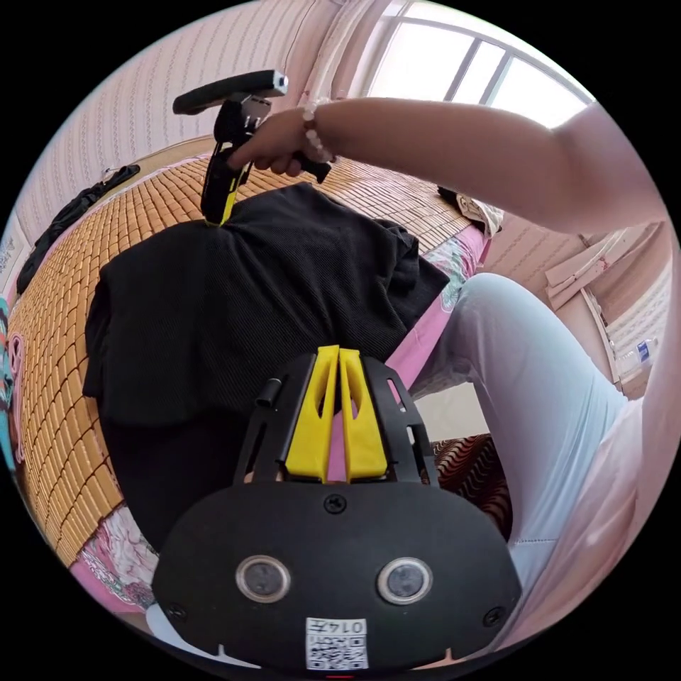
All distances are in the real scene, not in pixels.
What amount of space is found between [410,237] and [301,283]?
0.214m

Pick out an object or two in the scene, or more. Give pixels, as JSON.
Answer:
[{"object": "pink floral sheet", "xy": [120, 553]}, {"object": "walls", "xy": [142, 99]}, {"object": "bright window", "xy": [461, 64]}, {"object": "black long sleeve", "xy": [248, 298]}]

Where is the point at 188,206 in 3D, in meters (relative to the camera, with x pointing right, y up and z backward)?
(-0.353, 0.321, -0.301)

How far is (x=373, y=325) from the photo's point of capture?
0.237 m

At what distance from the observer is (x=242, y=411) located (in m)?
0.158

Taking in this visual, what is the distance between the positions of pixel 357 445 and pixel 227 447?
0.450 feet

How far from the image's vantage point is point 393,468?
6.1 cm

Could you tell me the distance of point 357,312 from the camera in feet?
0.772

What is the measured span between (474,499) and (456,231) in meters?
0.676

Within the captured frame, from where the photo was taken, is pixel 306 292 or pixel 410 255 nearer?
pixel 306 292

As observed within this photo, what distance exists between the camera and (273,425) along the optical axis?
0.073m

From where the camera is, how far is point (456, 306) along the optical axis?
364 millimetres

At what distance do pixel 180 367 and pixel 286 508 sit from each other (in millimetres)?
175

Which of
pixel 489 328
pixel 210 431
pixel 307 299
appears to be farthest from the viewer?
pixel 489 328

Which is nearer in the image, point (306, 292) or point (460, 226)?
point (306, 292)

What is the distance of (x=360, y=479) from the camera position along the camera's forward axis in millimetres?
61

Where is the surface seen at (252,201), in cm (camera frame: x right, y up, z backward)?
(-14.5, 23.3, -25.0)

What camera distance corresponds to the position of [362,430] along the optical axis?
7.4cm
